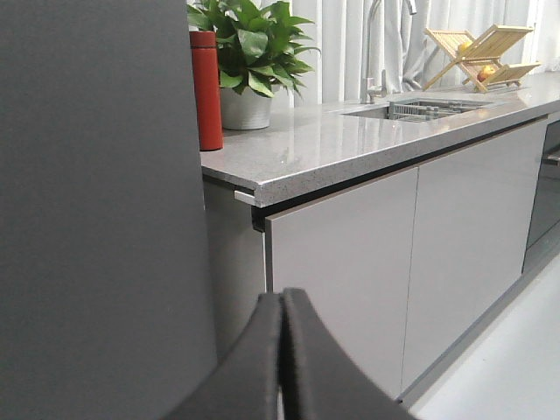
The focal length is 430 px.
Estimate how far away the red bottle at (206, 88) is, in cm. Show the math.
Physical size ≈ 23.8 cm
Endpoints: (202, 31), (212, 149)
Size in the image = √((212 - 202)² + (149 - 31)²) = 118 px
Distance from the camera = focal length · physical size / size in the image = 430 · 23.8 / 118 = 86.7 cm
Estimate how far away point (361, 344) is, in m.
1.101
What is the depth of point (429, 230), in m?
1.230
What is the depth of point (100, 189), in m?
0.556
